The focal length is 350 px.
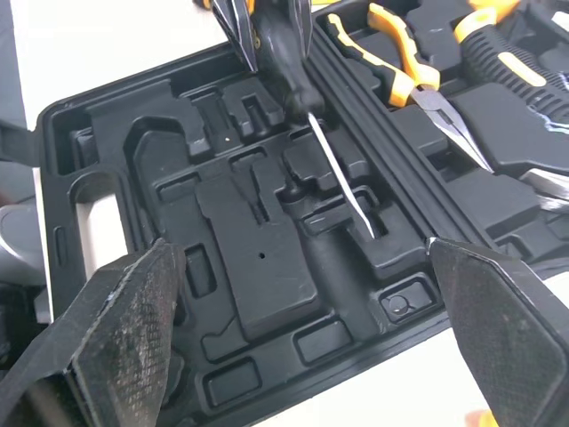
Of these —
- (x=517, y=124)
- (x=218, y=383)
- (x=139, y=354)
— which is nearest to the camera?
(x=139, y=354)

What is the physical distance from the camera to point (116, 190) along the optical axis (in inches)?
7.86

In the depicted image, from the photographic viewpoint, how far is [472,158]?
20.1 centimetres

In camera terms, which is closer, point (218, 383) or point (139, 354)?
point (139, 354)

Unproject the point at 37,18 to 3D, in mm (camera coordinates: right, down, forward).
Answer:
(-248, -196, 344)

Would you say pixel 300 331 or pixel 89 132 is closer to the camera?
pixel 300 331

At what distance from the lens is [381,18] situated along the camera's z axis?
0.844 ft

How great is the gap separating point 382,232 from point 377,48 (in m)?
0.14

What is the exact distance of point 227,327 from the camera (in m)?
0.17

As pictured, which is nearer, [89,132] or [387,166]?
[387,166]

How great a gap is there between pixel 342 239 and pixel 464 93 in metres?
0.13

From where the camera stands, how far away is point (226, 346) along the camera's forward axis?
0.552 feet

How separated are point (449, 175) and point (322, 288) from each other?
0.332ft

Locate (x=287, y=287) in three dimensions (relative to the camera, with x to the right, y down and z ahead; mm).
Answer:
(1, 35, 169)

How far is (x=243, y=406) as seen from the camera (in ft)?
0.51

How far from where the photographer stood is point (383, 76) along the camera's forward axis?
8.81 inches

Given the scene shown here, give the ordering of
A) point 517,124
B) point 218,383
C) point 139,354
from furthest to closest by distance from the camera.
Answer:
point 517,124 > point 218,383 > point 139,354

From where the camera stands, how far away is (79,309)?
0.06 meters

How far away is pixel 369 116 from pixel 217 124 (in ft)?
0.33

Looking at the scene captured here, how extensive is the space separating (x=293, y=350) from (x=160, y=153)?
0.15m

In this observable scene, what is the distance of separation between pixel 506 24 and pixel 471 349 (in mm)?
274

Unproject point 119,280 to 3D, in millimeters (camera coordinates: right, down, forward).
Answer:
(-33, 13, 68)

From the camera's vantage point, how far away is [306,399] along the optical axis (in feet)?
0.52
